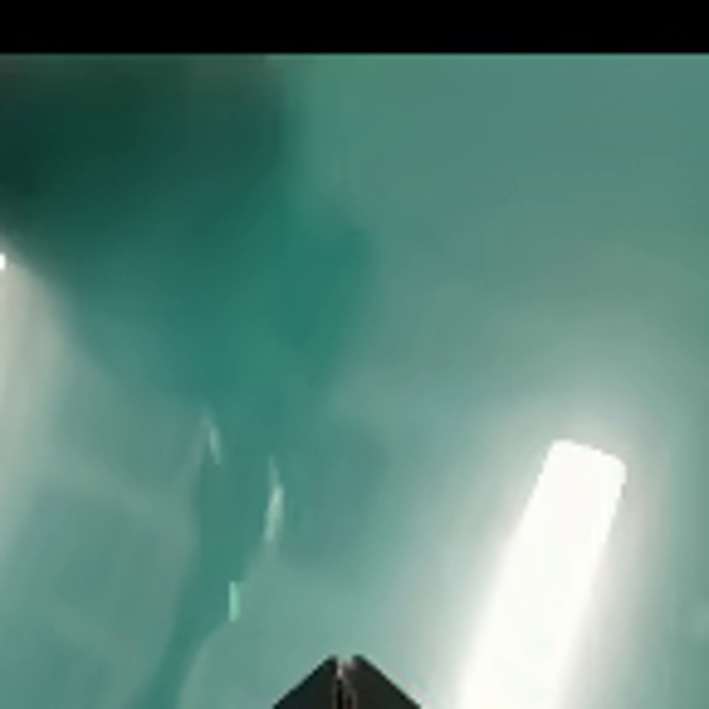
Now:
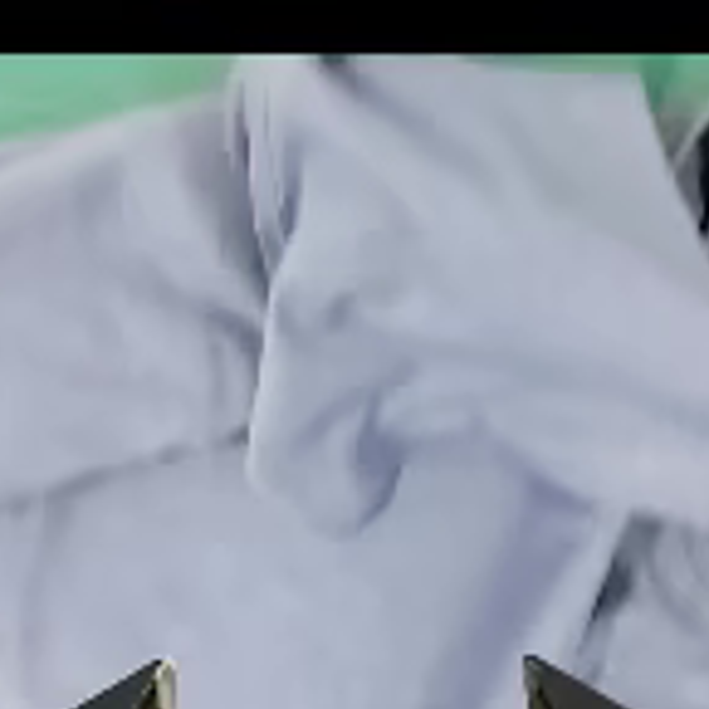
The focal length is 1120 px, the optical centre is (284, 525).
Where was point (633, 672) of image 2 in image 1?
out of view
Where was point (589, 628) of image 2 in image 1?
out of view
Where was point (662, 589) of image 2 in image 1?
out of view
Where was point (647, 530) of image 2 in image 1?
out of view
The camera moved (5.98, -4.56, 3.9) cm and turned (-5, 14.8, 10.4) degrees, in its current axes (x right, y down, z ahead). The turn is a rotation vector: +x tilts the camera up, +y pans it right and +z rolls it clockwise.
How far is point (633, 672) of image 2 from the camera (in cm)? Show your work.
Same point in image 1: out of view, so can't triangulate
Depth by eye ~ 39.2 cm
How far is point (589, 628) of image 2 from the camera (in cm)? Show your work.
Same point in image 1: out of view, so can't triangulate
Depth by eye ~ 39.3 cm
